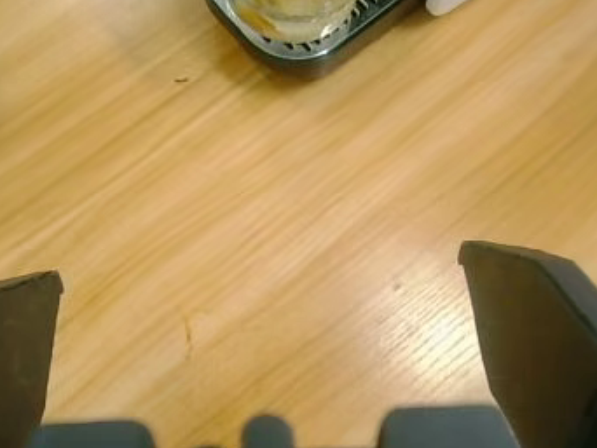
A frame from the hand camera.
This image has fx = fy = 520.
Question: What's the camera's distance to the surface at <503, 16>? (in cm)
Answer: The depth is 31.9 cm.

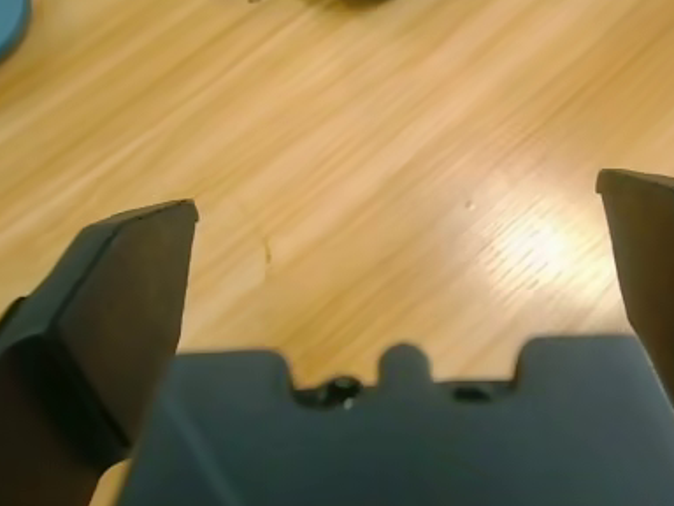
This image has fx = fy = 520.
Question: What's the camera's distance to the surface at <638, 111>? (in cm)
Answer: The depth is 27.1 cm.

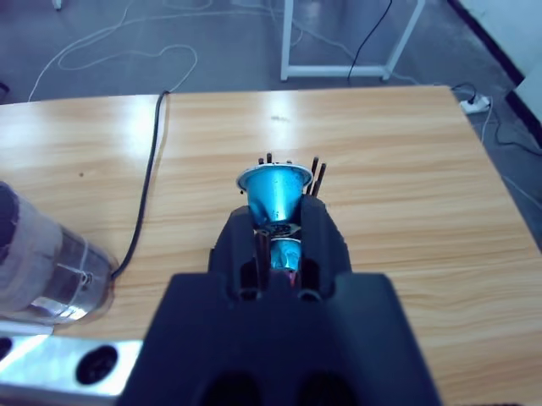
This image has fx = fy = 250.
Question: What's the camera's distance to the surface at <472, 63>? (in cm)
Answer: The depth is 183.9 cm.

